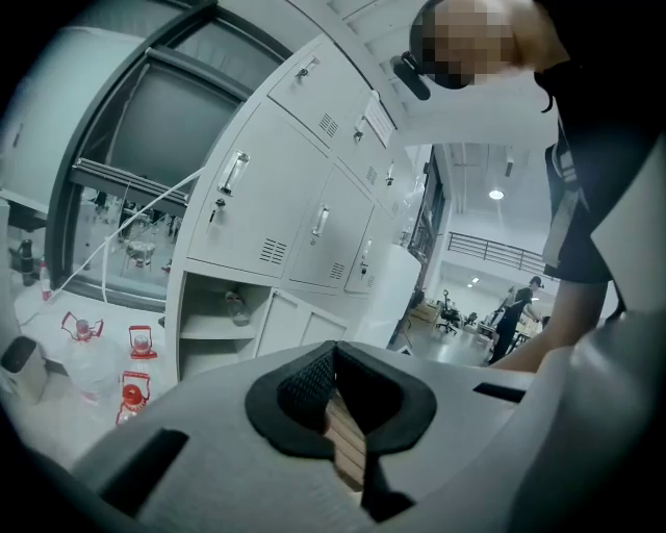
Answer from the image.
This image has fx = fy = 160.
Operator: Work out how far the lockers @ (280, 198) is from the camera's viewpoint. In cm, please.
Robot: 40.6
Operator: Would you say the surface at (290, 251) or the surface at (403, 259) is farther from the camera?
Robot: surface at (403, 259)
Operator: For this image, determine the depth of the surface at (228, 184). In cm, please.
Robot: 30.6
Operator: How much distance separates the camera from the surface at (435, 282) (cm)?
Robot: 490.2
